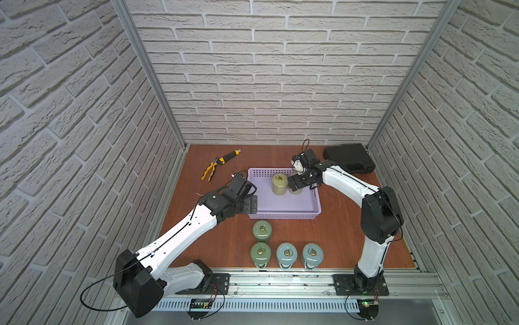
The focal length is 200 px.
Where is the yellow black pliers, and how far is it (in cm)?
(213, 163), 111.4 cm
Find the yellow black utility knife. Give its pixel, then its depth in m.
(222, 160), 1.128 m
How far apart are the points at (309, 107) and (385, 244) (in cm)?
74.7
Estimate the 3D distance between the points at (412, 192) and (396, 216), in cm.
50.1
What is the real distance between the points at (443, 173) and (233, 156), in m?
0.97
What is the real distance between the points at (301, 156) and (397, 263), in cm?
60.4
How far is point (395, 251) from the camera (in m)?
0.84
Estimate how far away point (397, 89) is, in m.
0.97
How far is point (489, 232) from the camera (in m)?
0.59
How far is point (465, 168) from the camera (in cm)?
66.0
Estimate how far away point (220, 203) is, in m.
0.53
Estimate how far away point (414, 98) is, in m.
0.90
